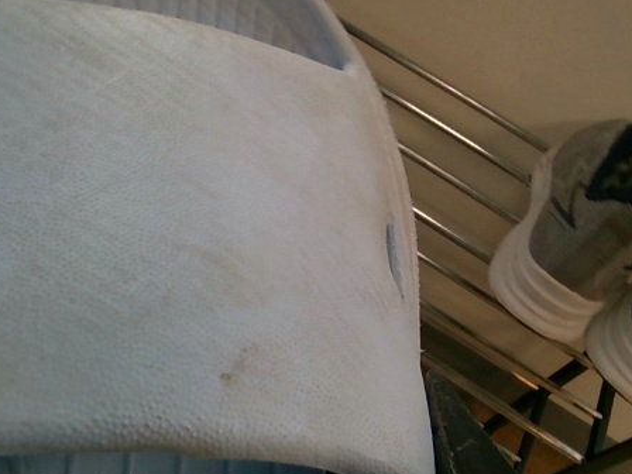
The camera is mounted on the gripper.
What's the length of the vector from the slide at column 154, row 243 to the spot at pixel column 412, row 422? 4.0 cm.
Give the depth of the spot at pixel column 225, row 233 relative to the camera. 6.5 cm.
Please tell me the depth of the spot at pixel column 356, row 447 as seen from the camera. 6.4 cm.
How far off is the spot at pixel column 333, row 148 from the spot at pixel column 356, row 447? 4.3 cm.
